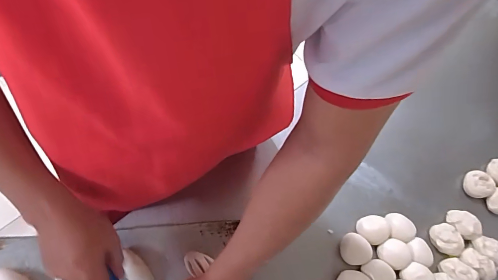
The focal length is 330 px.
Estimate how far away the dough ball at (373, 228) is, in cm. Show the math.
Endpoints: (355, 230), (390, 230)
Real size ≈ 6.3 cm
Apparent size = 390 - 355 = 35 px
Distance = focal length * real size / apparent size = 330 * 6.3 / 35 = 59.4 cm
